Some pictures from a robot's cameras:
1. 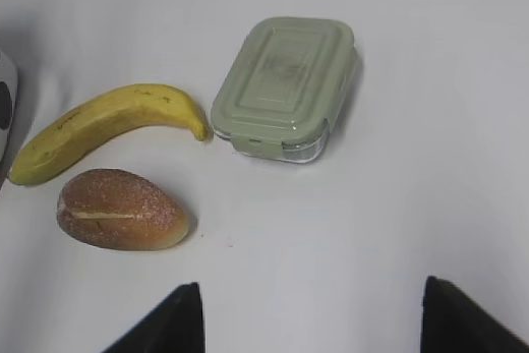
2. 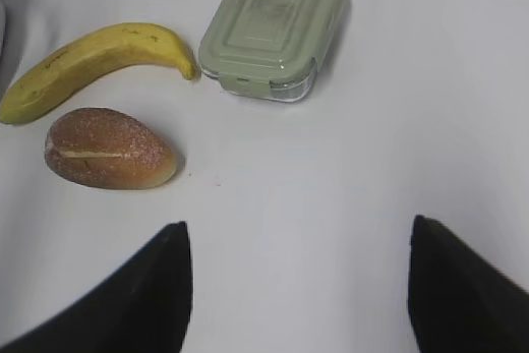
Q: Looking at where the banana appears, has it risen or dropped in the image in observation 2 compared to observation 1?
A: Risen
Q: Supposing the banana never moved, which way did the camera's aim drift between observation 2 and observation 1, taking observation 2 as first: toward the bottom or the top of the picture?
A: The top
